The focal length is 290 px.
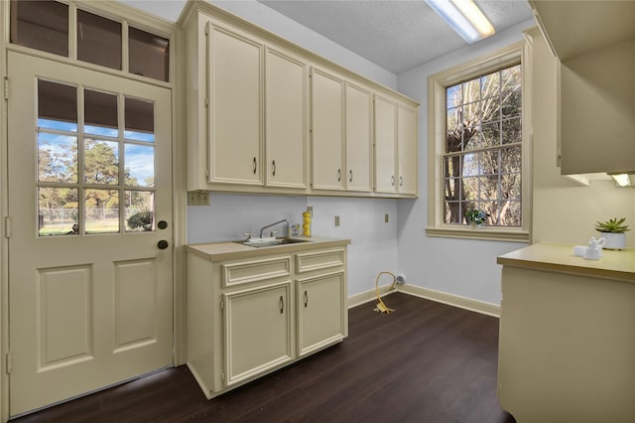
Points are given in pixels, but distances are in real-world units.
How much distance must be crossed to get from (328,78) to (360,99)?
1.56ft

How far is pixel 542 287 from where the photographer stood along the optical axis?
145cm

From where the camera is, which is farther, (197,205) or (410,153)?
(410,153)

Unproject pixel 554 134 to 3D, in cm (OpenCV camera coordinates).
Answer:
(187, -61, 226)

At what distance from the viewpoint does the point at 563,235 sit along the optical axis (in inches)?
86.1

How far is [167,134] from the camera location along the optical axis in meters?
2.10

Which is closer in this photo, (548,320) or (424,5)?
(548,320)

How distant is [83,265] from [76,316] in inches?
12.4

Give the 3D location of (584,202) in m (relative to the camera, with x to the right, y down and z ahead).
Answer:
(1.97, -0.07, 2.11)

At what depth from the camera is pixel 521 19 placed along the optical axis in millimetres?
2861

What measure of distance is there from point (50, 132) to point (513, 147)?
4.01 metres

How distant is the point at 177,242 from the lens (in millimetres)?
2137

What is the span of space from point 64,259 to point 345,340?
7.11ft

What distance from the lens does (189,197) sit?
2193mm

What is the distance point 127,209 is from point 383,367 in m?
2.17

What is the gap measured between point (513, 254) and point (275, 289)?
152cm

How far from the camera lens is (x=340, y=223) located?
10.9 feet

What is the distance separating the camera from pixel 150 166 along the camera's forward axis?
2.05 meters

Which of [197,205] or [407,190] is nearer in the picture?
[197,205]

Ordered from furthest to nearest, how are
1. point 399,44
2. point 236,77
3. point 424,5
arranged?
1. point 399,44
2. point 424,5
3. point 236,77

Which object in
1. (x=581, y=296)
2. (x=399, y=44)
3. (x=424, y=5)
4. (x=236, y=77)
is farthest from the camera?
(x=399, y=44)

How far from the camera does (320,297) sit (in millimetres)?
2314

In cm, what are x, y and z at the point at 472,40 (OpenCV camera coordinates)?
(169, -186, 310)
